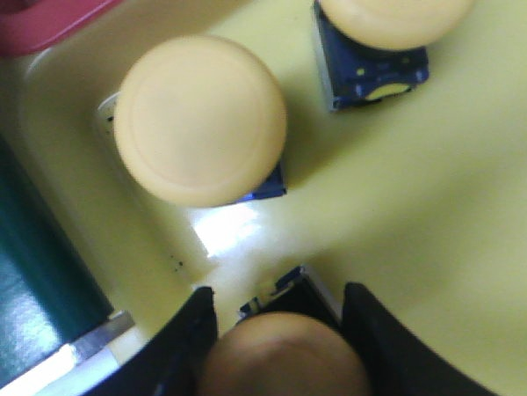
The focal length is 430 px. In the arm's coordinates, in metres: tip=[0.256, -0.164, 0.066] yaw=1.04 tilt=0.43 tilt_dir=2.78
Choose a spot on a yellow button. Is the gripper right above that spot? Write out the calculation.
Yellow button: at (283, 369)
Spot straight below the gripper: (289, 320)
Error right in the picture ~ 0.001 m
Error up in the picture ~ -0.002 m
Picture right, in the arm's axes = (cos(yaw), sin(yaw)) = (cos(1.04), sin(1.04)) = (0.506, 0.862)
Picture up, in the arm's axes = (-sin(yaw), cos(yaw)) = (-0.862, 0.506)
Move = error right * picture right + error up * picture up = 0.001 * (0.506, 0.862) + (-0.002) * (-0.862, 0.506) = (0.002, 0.000) m
Goal = tip + move = (0.256, -0.164) + (0.002, 0.000) = (0.258, -0.164) m
Distance to move = sqrt(0.002**2 + 0.000**2) = 0.002 m
Lined up (within 0.02 m)? 0.002 < 0.02, so yes
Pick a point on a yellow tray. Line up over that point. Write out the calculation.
Yellow tray: at (457, 221)
Spot straight below the gripper: (289, 320)
Error right in the picture ~ 0.061 m
Error up in the picture ~ 0.026 m
Picture right, in the arm's axes = (cos(yaw), sin(yaw)) = (cos(1.04), sin(1.04)) = (0.506, 0.862)
Picture up, in the arm's axes = (-sin(yaw), cos(yaw)) = (-0.862, 0.506)
Move = error right * picture right + error up * picture up = 0.061 * (0.506, 0.862) + 0.026 * (-0.862, 0.506) = (0.008, 0.066) m
Goal = tip + move = (0.256, -0.164) + (0.008, 0.066) = (0.264, -0.098) m
Distance to move = sqrt(0.008**2 + 0.066**2) = 0.066 m
Lined up before moving (within 0.02 m)? 0.066 >= 0.02, so no
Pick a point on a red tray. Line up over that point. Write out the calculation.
Red tray: at (43, 18)
Spot straight below the gripper: (289, 320)
Error right in the picture ~ -0.080 m
Error up in the picture ~ 0.095 m
Picture right, in the arm's axes = (cos(yaw), sin(yaw)) = (cos(1.04), sin(1.04)) = (0.506, 0.862)
Picture up, in the arm's axes = (-sin(yaw), cos(yaw)) = (-0.862, 0.506)
Move = error right * picture right + error up * picture up = -0.080 * (0.506, 0.862) + 0.095 * (-0.862, 0.506) = (-0.122, -0.021) m
Goal = tip + move = (0.256, -0.164) + (-0.122, -0.021) = (0.134, -0.185) m
Distance to move = sqrt((-0.122)**2 + (-0.021)**2) = 0.124 m
Lined up before moving (within 0.02 m)? 0.124 >= 0.02, so no
